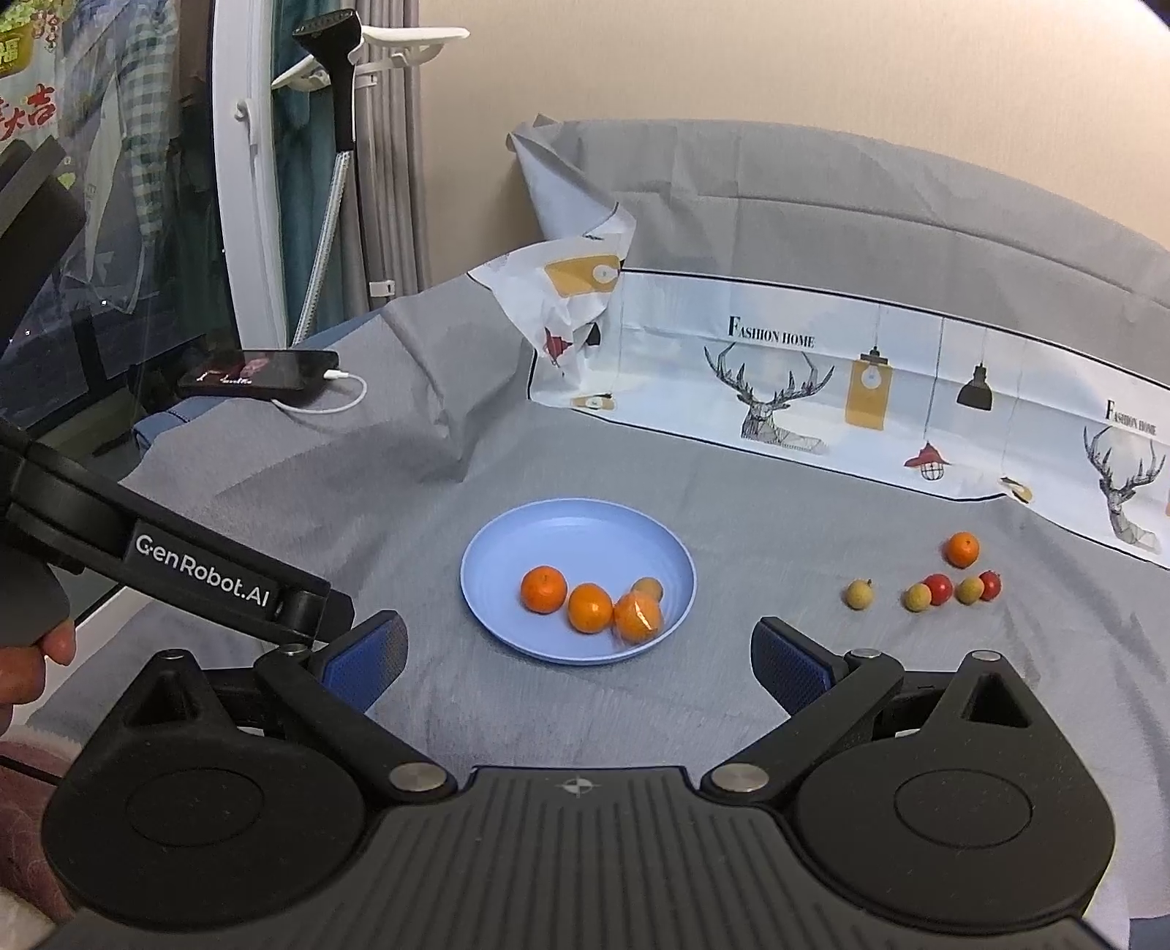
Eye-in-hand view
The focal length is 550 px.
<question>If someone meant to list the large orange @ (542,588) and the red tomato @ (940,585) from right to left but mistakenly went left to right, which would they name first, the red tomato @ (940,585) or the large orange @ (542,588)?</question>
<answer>the large orange</answer>
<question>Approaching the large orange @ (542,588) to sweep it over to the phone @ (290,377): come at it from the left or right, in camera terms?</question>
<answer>right</answer>
